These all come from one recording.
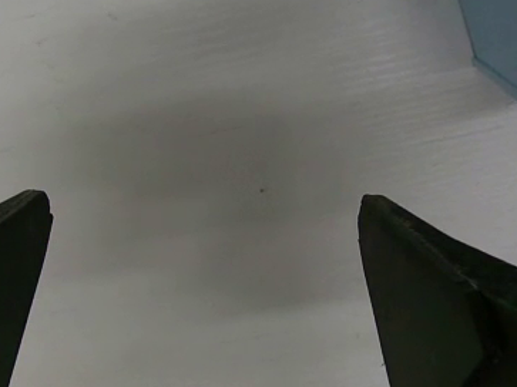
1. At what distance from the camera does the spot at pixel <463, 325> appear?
8.9 cm
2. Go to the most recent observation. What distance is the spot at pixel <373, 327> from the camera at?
26.0 cm
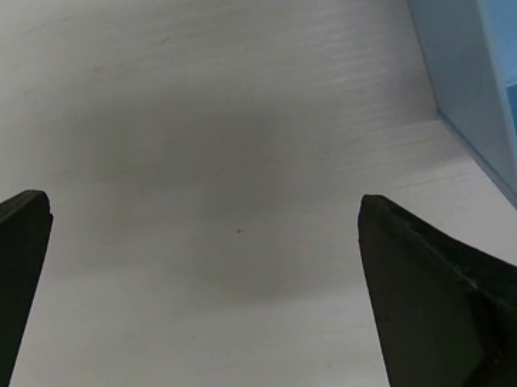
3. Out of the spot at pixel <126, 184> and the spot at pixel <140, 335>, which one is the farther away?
The spot at pixel <140, 335>
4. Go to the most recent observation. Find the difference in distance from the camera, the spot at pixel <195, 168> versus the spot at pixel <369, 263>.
7.9 cm
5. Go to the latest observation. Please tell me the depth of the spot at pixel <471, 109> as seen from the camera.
16.9 cm
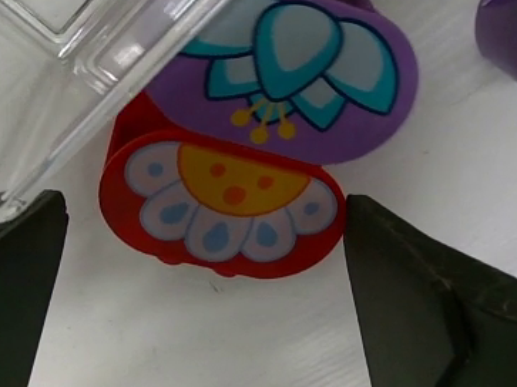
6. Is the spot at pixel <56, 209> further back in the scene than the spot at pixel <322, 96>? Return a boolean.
True
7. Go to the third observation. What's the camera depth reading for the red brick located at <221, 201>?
14.0 cm
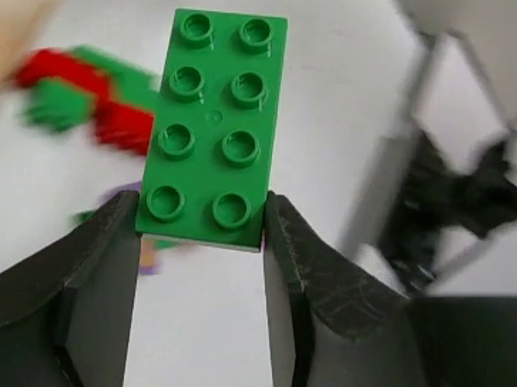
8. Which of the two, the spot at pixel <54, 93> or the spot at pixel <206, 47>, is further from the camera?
The spot at pixel <54, 93>
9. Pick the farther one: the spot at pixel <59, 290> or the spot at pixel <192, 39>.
The spot at pixel <192, 39>
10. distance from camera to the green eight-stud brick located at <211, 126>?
14.3 cm
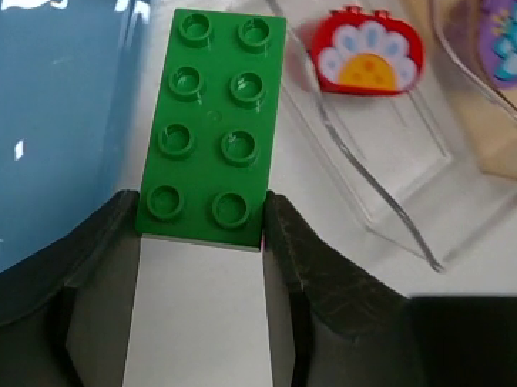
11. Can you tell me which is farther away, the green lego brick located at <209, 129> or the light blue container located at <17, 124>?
The light blue container
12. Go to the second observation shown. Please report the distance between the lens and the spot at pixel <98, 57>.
19.8 cm
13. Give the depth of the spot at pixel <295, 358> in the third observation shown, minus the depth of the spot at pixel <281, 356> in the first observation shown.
-4.5 cm
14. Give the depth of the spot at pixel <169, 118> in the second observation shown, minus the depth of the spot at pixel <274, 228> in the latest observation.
9.3 cm
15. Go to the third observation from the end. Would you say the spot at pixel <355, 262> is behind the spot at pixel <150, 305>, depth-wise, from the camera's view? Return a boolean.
False
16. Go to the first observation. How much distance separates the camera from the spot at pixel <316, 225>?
23.3 cm
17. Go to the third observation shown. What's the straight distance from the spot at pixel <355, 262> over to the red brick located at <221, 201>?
3.6 cm
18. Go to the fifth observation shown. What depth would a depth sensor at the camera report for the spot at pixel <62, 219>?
27.1 cm
